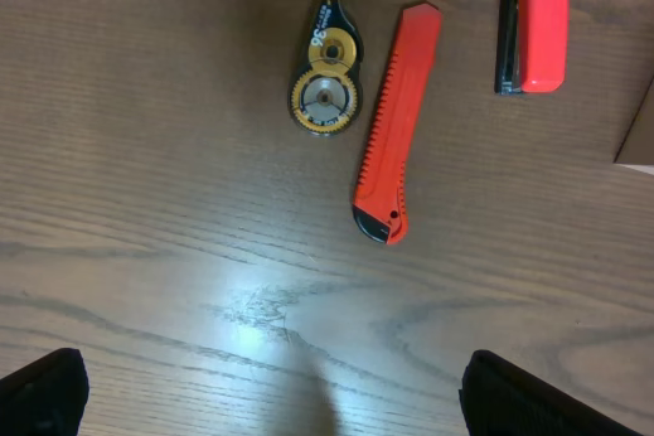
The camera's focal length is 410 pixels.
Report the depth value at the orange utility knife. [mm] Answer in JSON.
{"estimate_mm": 262}

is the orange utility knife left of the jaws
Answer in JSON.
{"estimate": false}

